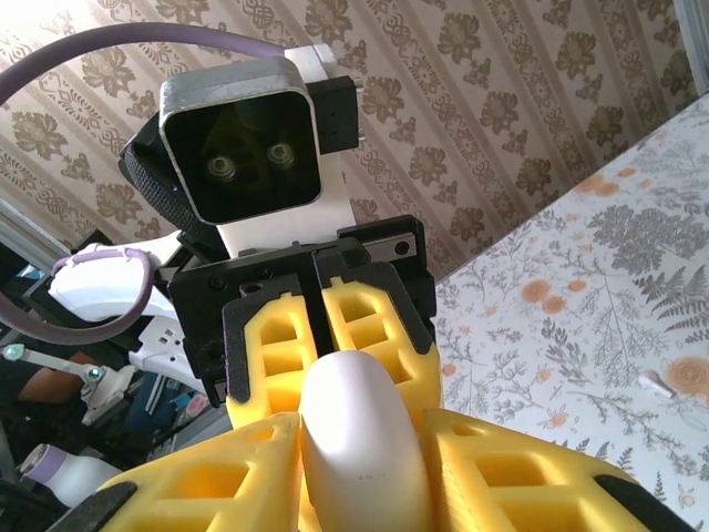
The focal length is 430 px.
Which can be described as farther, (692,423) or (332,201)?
(692,423)

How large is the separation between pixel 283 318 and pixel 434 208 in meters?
0.66

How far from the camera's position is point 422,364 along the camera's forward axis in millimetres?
118

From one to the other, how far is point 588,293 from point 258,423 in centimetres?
55.6

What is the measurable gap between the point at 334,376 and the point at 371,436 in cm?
1.5

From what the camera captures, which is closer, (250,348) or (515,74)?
(250,348)

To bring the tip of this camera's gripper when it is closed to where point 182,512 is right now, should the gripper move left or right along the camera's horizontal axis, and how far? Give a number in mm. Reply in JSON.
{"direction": "left", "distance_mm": 25}

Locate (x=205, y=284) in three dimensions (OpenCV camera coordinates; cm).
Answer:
(-5.5, 0.7, 15.6)

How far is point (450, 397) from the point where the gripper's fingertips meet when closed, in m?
0.51

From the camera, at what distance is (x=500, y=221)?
0.79 meters

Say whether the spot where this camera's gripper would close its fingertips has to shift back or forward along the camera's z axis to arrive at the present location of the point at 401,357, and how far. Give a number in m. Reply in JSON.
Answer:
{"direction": "forward", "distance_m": 0.026}

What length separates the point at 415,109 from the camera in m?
0.68

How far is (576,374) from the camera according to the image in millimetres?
482

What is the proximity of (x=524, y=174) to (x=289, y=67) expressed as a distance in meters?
0.71

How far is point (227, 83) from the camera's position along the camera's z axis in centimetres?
11.8

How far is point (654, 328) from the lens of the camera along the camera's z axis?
461 millimetres

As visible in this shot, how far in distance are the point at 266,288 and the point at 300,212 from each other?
3.6cm

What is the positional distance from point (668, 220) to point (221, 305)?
59.4 centimetres

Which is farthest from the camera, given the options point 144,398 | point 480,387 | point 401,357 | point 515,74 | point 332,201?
point 144,398

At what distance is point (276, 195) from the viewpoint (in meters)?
0.14

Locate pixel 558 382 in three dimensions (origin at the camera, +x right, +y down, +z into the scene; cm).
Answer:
(22.8, 13.3, 48.8)

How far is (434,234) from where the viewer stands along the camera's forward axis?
2.583 ft

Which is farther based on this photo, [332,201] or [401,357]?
[332,201]

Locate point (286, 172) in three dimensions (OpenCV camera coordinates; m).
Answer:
(-0.022, -0.029, 0.135)

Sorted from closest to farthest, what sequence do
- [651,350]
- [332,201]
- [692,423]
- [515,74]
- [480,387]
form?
[332,201] < [692,423] < [651,350] < [480,387] < [515,74]

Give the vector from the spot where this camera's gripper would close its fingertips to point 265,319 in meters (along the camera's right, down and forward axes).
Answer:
(-0.029, -0.019, 0.038)

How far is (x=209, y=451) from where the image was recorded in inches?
2.86
